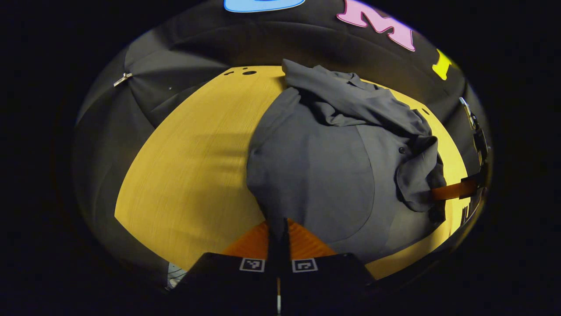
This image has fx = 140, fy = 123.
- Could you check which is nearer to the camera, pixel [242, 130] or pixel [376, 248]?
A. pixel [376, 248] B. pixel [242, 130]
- A
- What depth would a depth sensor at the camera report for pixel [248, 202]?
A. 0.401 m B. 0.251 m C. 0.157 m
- C
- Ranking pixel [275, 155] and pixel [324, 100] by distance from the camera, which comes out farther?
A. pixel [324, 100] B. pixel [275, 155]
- A
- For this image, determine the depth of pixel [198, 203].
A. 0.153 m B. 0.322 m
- A
